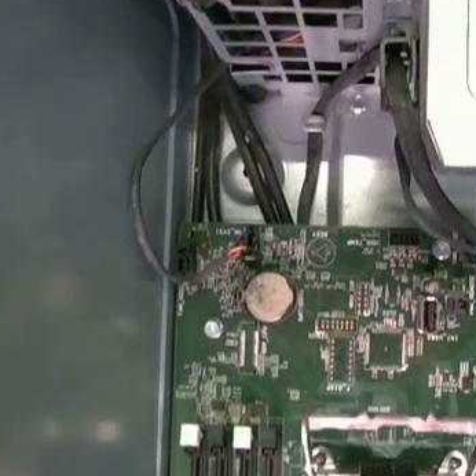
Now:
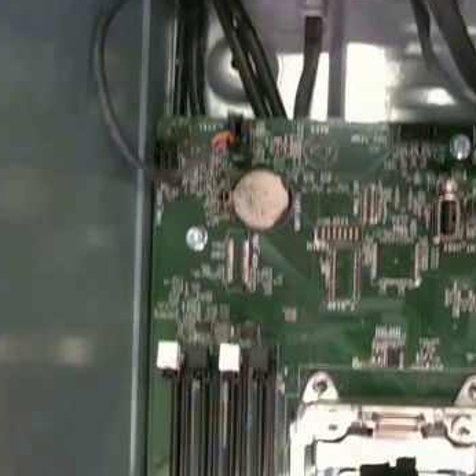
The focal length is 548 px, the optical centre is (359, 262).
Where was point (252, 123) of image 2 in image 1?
[262, 228]
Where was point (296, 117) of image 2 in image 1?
[299, 222]
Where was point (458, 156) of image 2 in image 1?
[440, 257]
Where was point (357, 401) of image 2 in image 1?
[352, 471]
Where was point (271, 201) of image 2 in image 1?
[278, 298]
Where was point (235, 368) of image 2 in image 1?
[247, 446]
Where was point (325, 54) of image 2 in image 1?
[325, 163]
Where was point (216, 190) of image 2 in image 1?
[231, 287]
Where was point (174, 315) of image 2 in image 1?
[192, 395]
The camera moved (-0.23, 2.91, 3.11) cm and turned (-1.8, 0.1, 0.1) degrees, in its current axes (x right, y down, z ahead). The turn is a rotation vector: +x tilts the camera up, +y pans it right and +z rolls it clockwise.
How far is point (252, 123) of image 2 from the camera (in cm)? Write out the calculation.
In image 1: (262, 228)
Lens distortion: small
Corrected for the turn = (262, 228) rotated by (1.8, -0.1, -0.1) degrees = (261, 211)
Disparity in y = 211 - 123 = 88 px
Pixels from centre = 211 - 262 = -51 px
Depth = (focal length × move down - pixels from centre × move ahead) / disparity = (548 × 2.91 - (-51) × 3.11) / 88 = (1594.68 - (-158.61)) / 88 = 1753.29 / 88 = 19.9 cm
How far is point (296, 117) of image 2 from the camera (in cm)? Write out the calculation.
In image 1: (299, 222)
Lens distortion: small
Corrected for the turn = (299, 222) rotated by (1.8, -0.1, -0.1) degrees = (298, 205)
Disparity in y = 205 - 117 = 88 px
Pixels from centre = 205 - 262 = -57 px
Depth = (focal length × move down - pixels from centre × move ahead) / disparity = (548 × 2.91 - (-57) × 3.11) / 88 = (1594.68 - (-177.27)) / 88 = 1771.95 / 88 = 20.1 cm
